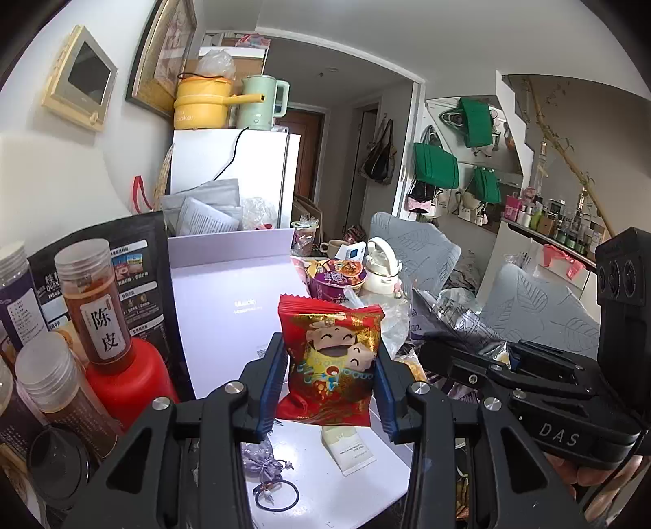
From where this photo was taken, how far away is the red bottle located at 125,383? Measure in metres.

0.163 m

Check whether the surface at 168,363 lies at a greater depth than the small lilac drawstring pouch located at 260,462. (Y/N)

Y

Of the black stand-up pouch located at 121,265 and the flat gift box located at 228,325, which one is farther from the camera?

the flat gift box

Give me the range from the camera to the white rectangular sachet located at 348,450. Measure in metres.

0.273 m

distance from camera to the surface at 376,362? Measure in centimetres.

9.5 cm

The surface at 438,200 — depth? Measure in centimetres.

193.0 cm

